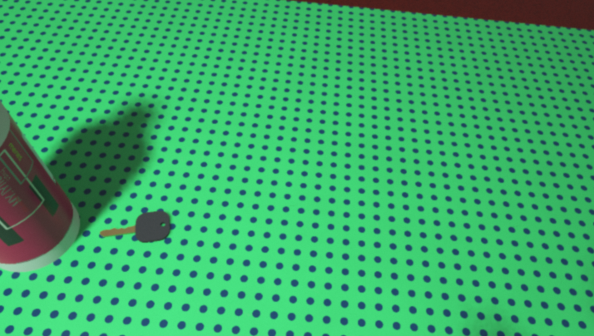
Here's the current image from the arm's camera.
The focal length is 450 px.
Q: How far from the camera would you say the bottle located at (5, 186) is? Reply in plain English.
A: The bottle located at (5, 186) sits 285 mm from the camera.
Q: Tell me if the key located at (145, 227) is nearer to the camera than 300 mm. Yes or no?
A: No.
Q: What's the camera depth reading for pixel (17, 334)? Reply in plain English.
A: Pixel (17, 334) has a depth from the camera of 324 mm.
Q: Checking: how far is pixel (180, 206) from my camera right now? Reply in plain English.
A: From the lens, pixel (180, 206) is about 391 mm away.
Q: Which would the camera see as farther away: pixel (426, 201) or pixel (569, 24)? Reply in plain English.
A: Of pixel (426, 201) and pixel (569, 24), the one with the larger depth is pixel (569, 24).
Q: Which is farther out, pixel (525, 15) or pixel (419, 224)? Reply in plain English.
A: As for pixel (525, 15) and pixel (419, 224), the farther away is pixel (525, 15).
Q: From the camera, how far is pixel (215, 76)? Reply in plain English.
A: Relative to the camera, pixel (215, 76) sits at a depth of 488 mm.
